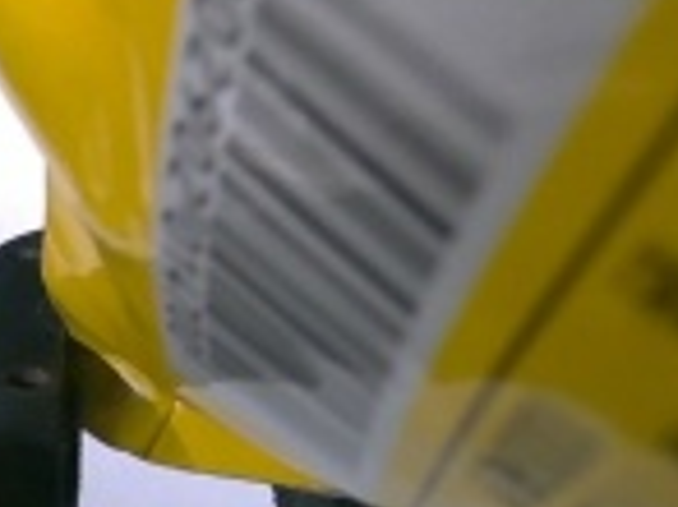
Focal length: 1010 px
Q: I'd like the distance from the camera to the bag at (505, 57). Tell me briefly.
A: Approximately 0.045 metres.
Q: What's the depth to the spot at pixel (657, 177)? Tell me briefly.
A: The spot at pixel (657, 177) sits about 0.045 metres away.
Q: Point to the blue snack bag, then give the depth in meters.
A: I'd need a view that shows the blue snack bag, and this one doesn't.
